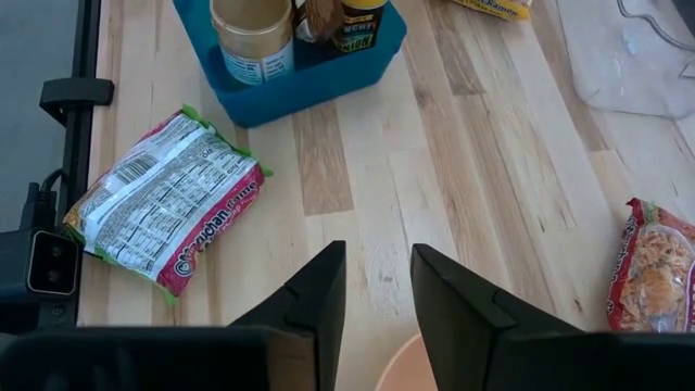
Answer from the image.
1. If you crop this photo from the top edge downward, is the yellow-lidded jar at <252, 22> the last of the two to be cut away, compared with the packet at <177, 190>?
No.
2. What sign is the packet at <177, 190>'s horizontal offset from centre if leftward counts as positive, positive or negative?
Positive.
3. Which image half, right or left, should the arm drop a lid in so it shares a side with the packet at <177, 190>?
Left.
